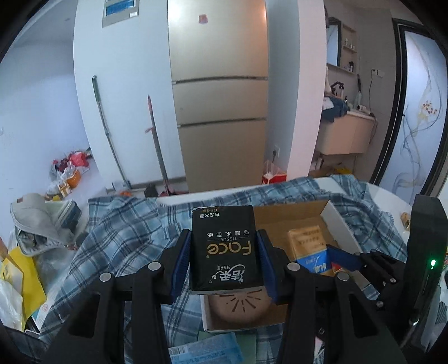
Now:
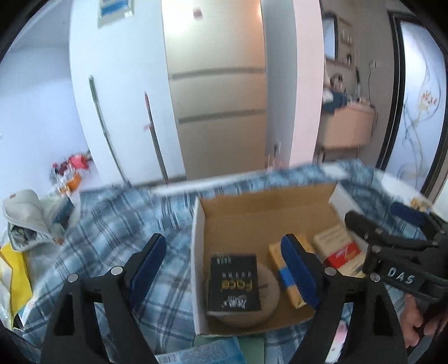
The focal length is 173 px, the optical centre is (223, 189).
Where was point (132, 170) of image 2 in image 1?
[133, 171]
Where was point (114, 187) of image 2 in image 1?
[122, 196]
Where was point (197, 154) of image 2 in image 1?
[198, 159]
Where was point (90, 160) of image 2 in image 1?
[90, 157]
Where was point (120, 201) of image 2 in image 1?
[128, 210]
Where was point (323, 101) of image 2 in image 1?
[324, 108]
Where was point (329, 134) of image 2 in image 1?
[328, 141]
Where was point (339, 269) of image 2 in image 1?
hidden
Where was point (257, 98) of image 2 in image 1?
[258, 105]
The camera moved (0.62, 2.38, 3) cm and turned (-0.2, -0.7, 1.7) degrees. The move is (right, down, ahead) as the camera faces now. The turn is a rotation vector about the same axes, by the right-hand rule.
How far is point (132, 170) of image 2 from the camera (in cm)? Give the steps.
Match in image 1: (133, 171)
Lens distortion: too large to triangulate
Depth ≈ 149.0 cm
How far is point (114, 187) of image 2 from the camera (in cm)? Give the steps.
Match in image 1: (122, 196)
Lens distortion: too large to triangulate
Depth ≈ 28.3 cm
